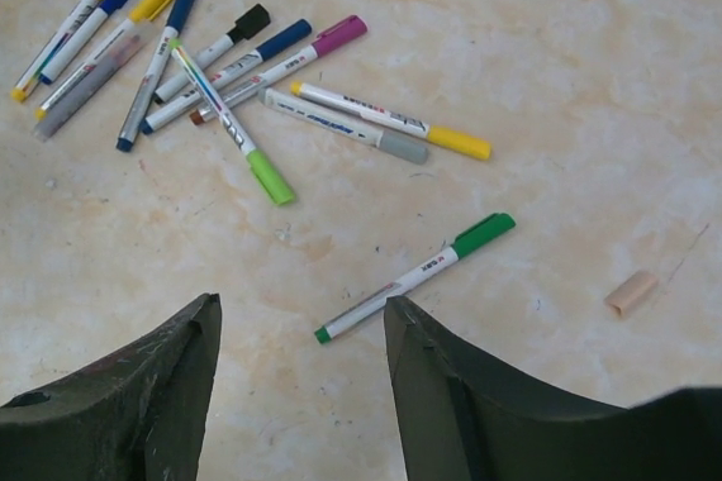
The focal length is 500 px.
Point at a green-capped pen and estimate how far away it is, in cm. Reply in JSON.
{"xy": [414, 276], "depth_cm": 30.3}
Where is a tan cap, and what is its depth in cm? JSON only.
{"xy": [632, 293], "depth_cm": 29.7}
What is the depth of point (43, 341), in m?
0.322
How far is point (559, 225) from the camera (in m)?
0.313
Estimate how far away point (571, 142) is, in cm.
32.7
